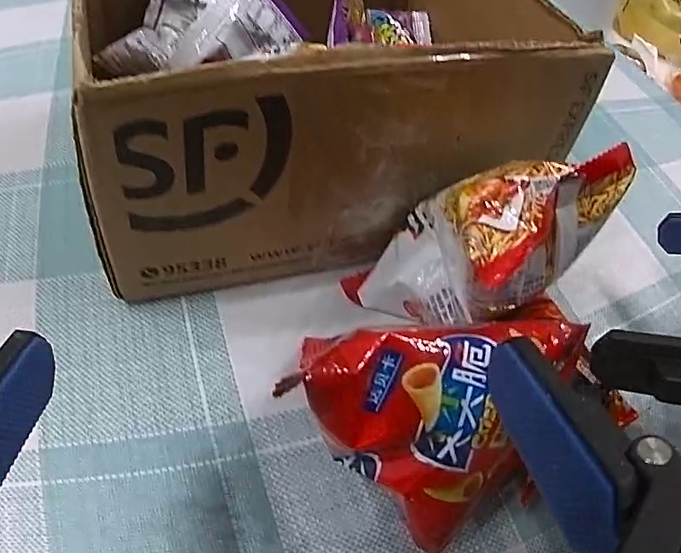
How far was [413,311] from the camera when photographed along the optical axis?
24.7 cm

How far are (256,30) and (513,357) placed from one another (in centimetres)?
18.9

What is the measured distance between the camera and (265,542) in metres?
0.18

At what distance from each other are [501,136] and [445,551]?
0.18 metres

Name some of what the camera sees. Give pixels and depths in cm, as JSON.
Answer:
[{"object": "yellow bag", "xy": [678, 14], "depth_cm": 72.6}, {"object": "red chip bag", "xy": [423, 418], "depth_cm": 15.2}, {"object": "noodle-snack bag", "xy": [508, 239], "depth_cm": 17.8}, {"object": "purple-and-silver bag", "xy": [207, 21], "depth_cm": 20.7}, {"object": "small colourful pack", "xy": [372, 22], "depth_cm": 28.0}]

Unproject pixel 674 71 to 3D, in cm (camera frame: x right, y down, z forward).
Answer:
(58.0, -30.9, 70.7)

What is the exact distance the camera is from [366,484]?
0.20m

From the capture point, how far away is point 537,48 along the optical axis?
7.48 inches

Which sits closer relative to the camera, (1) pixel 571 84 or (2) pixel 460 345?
(2) pixel 460 345

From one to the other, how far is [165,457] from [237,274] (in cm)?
9.1

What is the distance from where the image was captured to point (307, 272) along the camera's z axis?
0.26 meters

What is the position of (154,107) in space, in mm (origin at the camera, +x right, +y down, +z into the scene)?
(-58, -52, 150)

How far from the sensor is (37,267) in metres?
0.24

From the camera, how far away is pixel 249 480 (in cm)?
19.7

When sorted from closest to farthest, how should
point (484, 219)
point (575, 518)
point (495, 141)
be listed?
point (575, 518)
point (484, 219)
point (495, 141)

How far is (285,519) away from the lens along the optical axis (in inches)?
7.44

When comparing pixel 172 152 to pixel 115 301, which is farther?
pixel 115 301

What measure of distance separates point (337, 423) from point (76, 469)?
11.3 cm
